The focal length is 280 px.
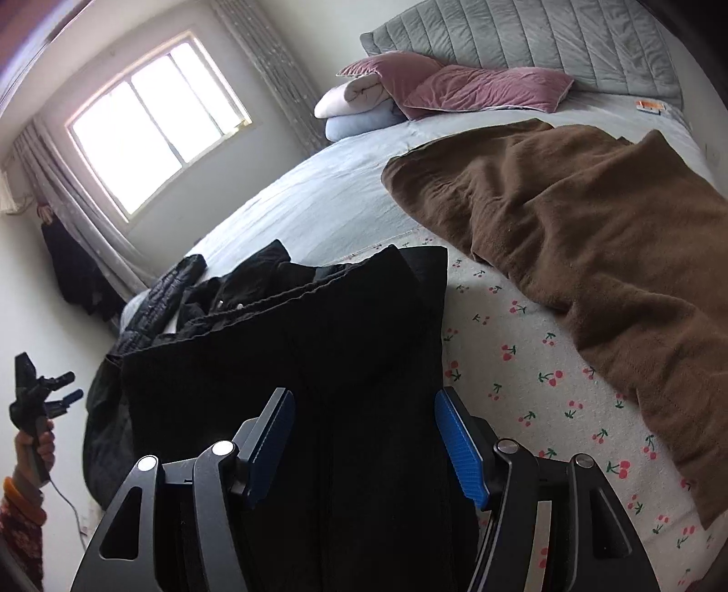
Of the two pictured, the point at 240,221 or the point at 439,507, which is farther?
the point at 240,221

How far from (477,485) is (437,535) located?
2.83 inches

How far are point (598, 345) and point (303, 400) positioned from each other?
0.20 metres

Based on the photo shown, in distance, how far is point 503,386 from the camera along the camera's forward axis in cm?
17.9

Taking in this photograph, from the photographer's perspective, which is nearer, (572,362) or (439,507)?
(439,507)

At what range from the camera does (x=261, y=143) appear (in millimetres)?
1991

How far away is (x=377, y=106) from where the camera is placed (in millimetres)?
1056

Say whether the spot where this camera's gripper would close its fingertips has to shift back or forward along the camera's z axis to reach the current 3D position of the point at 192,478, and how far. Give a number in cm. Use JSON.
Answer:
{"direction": "back", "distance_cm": 7.2}

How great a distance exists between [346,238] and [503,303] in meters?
0.28

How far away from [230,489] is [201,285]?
1.568ft

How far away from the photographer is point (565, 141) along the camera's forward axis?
262 millimetres

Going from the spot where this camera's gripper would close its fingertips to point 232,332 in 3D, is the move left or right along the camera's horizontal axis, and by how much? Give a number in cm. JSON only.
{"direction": "left", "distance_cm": 8.3}

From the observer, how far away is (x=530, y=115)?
0.56 metres

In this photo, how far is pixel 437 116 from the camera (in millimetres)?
900

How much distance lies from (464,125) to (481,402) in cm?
84.3

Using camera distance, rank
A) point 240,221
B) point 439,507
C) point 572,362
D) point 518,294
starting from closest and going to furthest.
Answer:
point 439,507 < point 572,362 < point 518,294 < point 240,221

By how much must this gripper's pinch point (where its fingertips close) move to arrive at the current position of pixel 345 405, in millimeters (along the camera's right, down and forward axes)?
(-14, 17, 38)

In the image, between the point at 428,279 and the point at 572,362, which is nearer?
the point at 572,362

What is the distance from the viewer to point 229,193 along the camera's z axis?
6.681 feet

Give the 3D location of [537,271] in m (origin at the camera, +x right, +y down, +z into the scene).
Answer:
(0.137, -0.037, 0.191)

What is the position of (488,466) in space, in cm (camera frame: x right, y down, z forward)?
(3.5, 4.3, 6.7)

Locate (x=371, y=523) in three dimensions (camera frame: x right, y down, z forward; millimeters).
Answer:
(3, 103, 112)

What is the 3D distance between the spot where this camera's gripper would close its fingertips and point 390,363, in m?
0.05

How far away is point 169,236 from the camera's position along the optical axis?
1.87m

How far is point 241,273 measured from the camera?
370 millimetres

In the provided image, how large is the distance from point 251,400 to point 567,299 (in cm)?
22.4

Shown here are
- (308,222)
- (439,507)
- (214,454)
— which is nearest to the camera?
(214,454)
